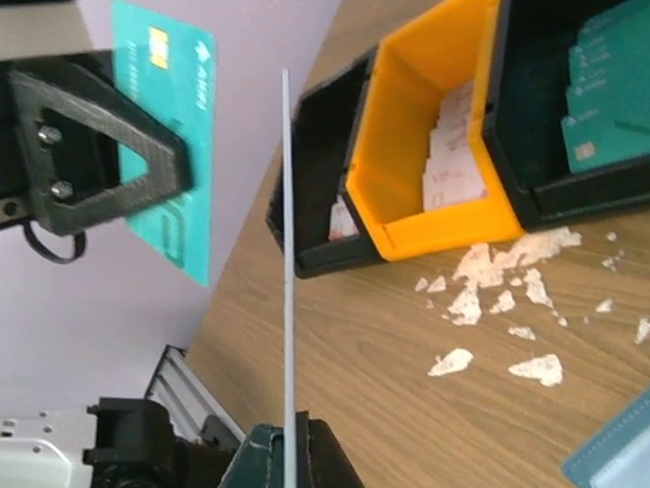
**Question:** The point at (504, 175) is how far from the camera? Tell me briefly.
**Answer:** The scene depth at the point at (504, 175) is 327 millimeters.

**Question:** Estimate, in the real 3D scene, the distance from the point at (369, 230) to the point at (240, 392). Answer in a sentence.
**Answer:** The segment joining the point at (369, 230) and the point at (240, 392) has a length of 268 millimeters.

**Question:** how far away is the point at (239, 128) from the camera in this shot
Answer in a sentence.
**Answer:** The estimated depth of the point at (239, 128) from the camera is 784 millimeters.

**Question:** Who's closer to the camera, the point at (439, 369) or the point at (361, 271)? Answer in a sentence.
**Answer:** Measured from the camera, the closer of the point at (439, 369) and the point at (361, 271) is the point at (439, 369).

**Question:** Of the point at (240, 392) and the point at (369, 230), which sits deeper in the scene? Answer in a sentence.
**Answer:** Of the pair the point at (240, 392) and the point at (369, 230), the one farther out is the point at (240, 392).

